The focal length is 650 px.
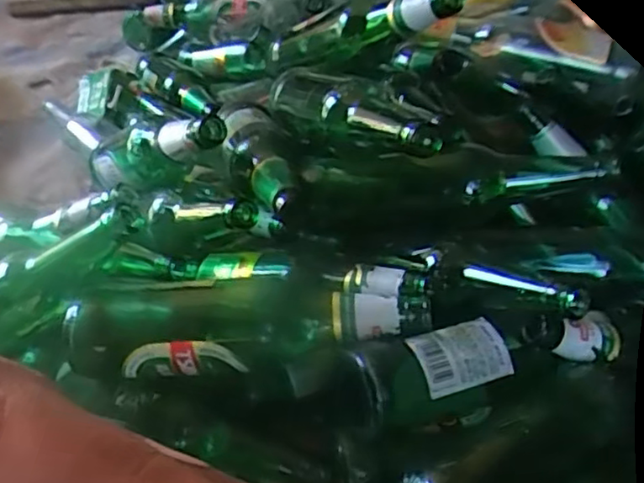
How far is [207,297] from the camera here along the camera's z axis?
47.9 cm

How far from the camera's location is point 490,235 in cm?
59.7

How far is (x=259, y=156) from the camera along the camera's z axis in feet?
1.91

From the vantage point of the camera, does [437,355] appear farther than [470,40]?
No

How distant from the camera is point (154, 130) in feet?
1.98

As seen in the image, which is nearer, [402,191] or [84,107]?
[402,191]

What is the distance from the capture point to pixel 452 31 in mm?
729

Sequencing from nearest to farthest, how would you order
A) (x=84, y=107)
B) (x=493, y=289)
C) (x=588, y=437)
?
1. (x=588, y=437)
2. (x=493, y=289)
3. (x=84, y=107)

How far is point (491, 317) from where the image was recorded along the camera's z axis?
1.602ft

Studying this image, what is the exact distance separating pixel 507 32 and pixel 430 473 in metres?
0.51

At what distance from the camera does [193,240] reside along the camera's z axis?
1.925 ft

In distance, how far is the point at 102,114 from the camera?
90.6 cm

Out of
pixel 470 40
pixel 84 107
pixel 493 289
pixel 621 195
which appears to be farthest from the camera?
pixel 84 107

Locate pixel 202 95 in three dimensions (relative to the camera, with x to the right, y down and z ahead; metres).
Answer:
(-0.160, -0.195, 0.867)

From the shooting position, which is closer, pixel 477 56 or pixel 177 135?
pixel 177 135

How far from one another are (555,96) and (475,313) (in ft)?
0.98

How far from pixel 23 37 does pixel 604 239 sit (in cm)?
113.4

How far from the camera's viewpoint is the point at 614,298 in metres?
0.58

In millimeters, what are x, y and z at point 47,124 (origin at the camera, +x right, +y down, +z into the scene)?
(-403, -172, 954)

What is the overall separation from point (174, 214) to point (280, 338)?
0.18m

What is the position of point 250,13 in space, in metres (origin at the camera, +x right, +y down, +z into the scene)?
(-0.105, -0.331, 0.947)

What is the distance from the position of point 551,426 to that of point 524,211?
0.853 ft

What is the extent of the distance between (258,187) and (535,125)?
0.28 meters
